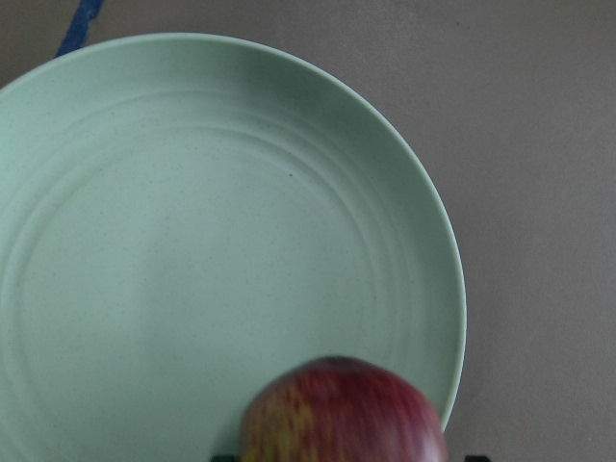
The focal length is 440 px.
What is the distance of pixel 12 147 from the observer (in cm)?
18.2

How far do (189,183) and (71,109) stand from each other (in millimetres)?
56

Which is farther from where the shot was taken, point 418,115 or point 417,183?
point 418,115

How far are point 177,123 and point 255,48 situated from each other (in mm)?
48

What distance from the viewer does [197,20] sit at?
0.21 m

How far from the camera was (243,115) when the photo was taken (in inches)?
7.93

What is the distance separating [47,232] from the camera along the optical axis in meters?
0.19

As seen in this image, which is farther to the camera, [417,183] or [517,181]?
[517,181]

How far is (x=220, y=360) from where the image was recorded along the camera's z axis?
7.69 inches

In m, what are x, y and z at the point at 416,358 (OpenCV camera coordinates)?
(0.046, 0.055, 0.190)

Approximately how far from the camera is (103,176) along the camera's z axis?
19.5 centimetres

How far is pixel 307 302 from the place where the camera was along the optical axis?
0.662 ft

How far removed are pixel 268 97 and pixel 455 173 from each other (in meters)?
0.10

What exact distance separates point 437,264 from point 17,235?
179 millimetres

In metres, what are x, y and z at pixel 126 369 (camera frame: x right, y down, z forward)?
(-0.078, 0.060, 0.191)

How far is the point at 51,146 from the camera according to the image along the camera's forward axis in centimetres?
18.8

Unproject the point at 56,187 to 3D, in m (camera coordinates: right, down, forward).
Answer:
(-0.109, -0.018, 0.191)

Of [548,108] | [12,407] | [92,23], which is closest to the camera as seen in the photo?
[12,407]

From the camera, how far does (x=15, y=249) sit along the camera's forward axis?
18.7cm

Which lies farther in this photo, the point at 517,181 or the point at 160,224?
the point at 517,181

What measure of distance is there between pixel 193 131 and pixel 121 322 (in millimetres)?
90

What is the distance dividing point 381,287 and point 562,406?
0.11 metres

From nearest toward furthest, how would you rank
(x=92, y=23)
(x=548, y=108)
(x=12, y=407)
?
(x=12, y=407)
(x=92, y=23)
(x=548, y=108)
